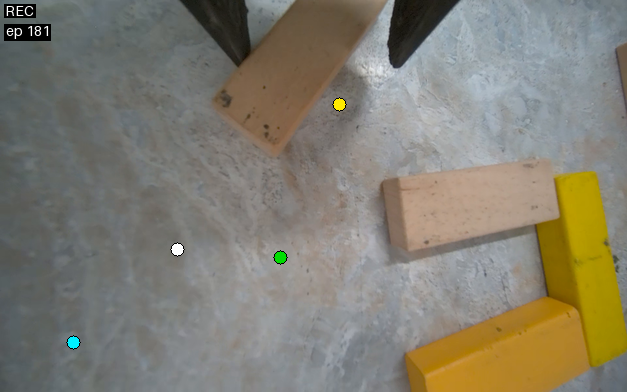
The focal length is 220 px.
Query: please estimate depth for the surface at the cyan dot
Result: 8.0 centimetres
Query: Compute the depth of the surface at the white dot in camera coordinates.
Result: 9.0 centimetres
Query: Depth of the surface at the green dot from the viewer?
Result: 9.8 centimetres
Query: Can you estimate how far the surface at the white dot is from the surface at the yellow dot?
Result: 9.3 centimetres
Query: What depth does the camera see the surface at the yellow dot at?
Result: 10.9 centimetres
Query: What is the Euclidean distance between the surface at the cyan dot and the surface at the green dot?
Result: 7.8 centimetres
